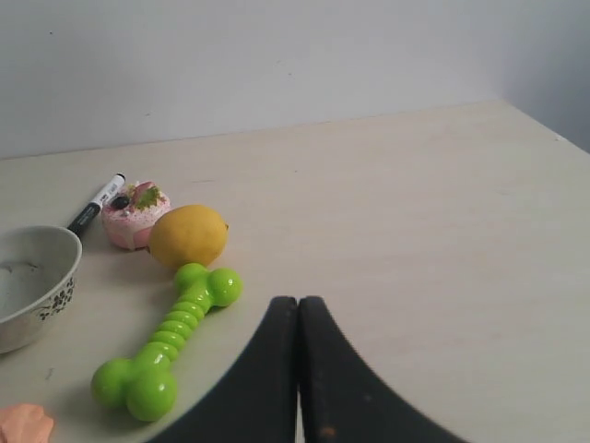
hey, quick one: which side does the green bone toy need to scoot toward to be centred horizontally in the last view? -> Right
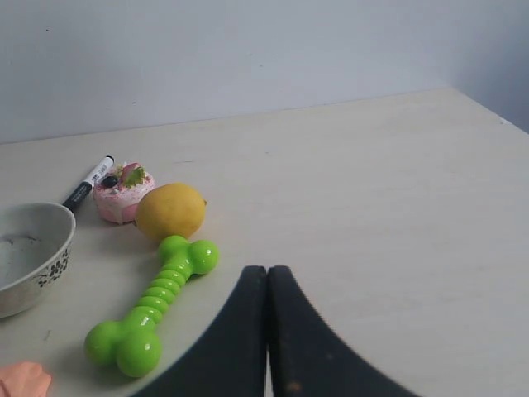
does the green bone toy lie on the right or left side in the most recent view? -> Left
